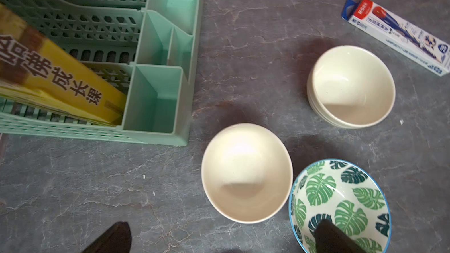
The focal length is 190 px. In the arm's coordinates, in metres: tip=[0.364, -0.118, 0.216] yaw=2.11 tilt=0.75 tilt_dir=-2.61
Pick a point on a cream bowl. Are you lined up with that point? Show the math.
Cream bowl: pixel (247, 164)
Where the gripper would land if it went straight down: (221, 199)
Offset right in the picture ≈ 0.041 m
Offset up in the picture ≈ 0.044 m
Picture right, in the arm's axes = (cos(yaw), sin(yaw)) = (cos(2.11), sin(2.11)) = (-0.513, 0.858)
Picture up, in the arm's axes = (-sin(yaw), cos(yaw)) = (-0.858, -0.513)
Move = offset right × picture right + offset up × picture up = 0.041 × (-0.513, 0.858) + 0.044 × (-0.858, -0.513) = (-0.059, 0.013) m
New position = tip + move = (0.364, -0.118) + (-0.059, 0.013) = (0.305, -0.105) m
Length of the move = √((-0.059)² + 0.013²) = 0.060 m
Lined up (within 0.02 m)? 0.060 ≥ 0.02, so no
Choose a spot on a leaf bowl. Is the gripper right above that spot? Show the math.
Leaf bowl: pixel (335, 192)
Where the gripper would land if it went straight down: (221, 199)
Offset right in the picture ≈ 0.167 m
Offset up in the picture ≈ 0.005 m
Picture right, in the arm's axes = (cos(yaw), sin(yaw)) = (cos(2.11), sin(2.11)) = (-0.513, 0.858)
Picture up, in the arm's axes = (-sin(yaw), cos(yaw)) = (-0.858, -0.513)
Move = offset right × picture right + offset up × picture up = 0.167 × (-0.513, 0.858) + 0.005 × (-0.858, -0.513) = (-0.090, 0.141) m
New position = tip + move = (0.364, -0.118) + (-0.090, 0.141) = (0.274, 0.023) m
Length of the move = √((-0.090)² + 0.141²) = 0.167 m
Lined up (within 0.02 m)? 0.167 ≥ 0.02, so no
